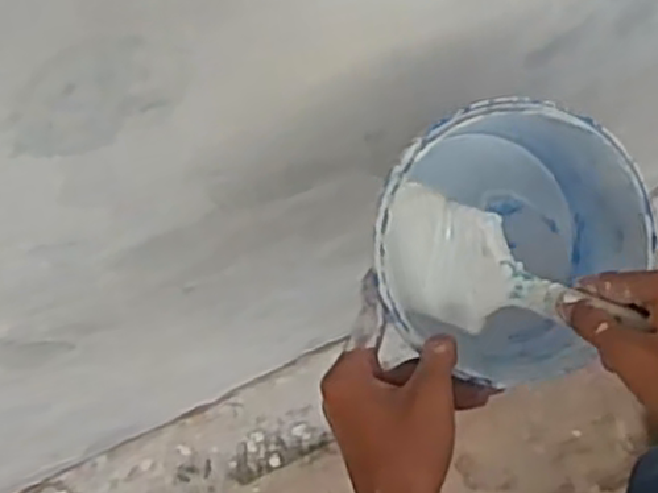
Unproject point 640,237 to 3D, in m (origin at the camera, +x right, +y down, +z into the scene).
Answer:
(0.186, -0.005, 0.555)

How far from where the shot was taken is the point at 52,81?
53.1 cm

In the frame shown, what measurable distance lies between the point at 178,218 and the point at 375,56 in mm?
218

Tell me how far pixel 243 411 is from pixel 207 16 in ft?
3.68

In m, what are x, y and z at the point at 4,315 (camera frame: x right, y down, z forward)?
(-0.255, 0.056, 0.830)

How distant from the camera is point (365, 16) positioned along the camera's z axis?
604 millimetres

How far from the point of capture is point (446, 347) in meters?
0.52

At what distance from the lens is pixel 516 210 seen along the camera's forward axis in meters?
0.71

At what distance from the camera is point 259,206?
815mm

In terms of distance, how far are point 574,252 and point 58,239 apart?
1.228ft

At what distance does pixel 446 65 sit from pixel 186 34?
0.24m

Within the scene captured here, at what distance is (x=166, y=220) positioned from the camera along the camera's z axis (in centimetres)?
77.9

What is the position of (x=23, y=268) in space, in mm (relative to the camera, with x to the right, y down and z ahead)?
(-222, 16, 763)

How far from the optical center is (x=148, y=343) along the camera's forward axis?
118.0 cm

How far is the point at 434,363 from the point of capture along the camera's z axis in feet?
1.69

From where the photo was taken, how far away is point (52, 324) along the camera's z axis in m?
0.91
